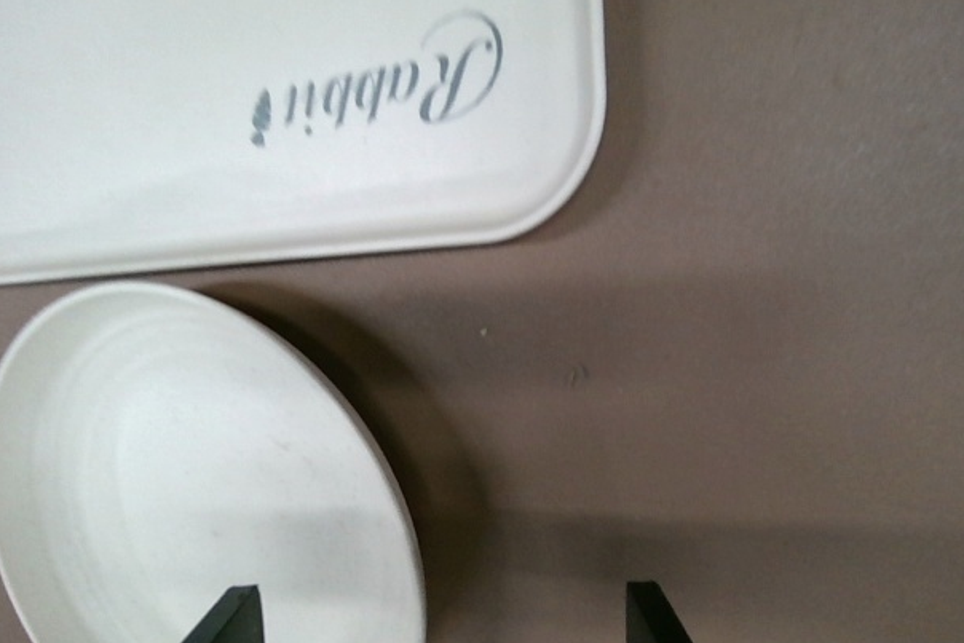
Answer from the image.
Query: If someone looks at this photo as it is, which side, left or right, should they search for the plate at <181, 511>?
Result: left
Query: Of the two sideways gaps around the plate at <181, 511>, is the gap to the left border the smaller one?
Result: yes
